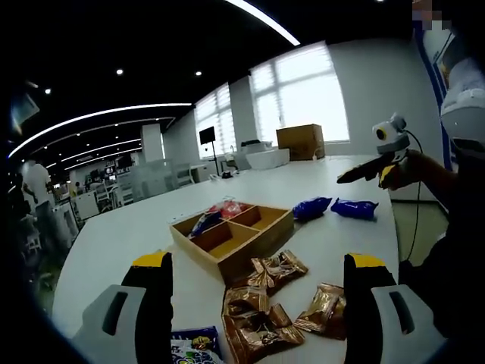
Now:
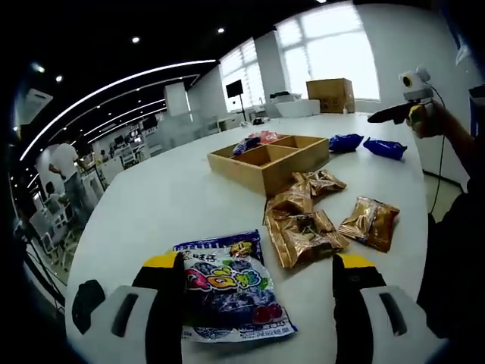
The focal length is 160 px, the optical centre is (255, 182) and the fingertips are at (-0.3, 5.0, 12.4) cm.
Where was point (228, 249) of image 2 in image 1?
[190, 342]
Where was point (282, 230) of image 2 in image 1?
[237, 328]
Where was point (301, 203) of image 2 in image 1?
[257, 300]
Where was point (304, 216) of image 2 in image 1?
[259, 314]
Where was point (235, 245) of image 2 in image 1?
[195, 338]
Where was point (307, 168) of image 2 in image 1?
[268, 248]
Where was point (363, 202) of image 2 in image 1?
[322, 295]
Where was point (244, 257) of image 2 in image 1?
[204, 350]
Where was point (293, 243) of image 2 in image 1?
[247, 341]
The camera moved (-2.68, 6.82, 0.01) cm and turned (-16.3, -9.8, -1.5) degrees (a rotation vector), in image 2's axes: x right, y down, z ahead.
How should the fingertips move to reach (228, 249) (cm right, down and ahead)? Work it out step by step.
In image 1: (190, 342)
Lens distortion: too large to triangulate
Depth by eye ≈ 14.2 cm
Right of the camera ≈ -2.5 cm
Down from the camera ≈ 6.5 cm
From the fingertips = (right, down, depth) - fingertips = (-2.5, 6.5, 14.2) - (-0.3, 5.0, 12.4) = (-2.2, 1.5, 1.8) cm
Is that point where the fingertips would close? no
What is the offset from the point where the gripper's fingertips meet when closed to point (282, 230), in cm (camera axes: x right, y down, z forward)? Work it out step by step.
In image 1: (237, 328)
Lens distortion: too large to triangulate
Depth by eye ≈ 15.4 cm
Right of the camera ≈ 2.7 cm
Down from the camera ≈ 4.8 cm
From the fingertips = (right, down, depth) - fingertips = (2.7, 4.8, 15.4) - (-0.3, 5.0, 12.4) = (3.0, -0.2, 3.0) cm
Is that point where the fingertips would close? no
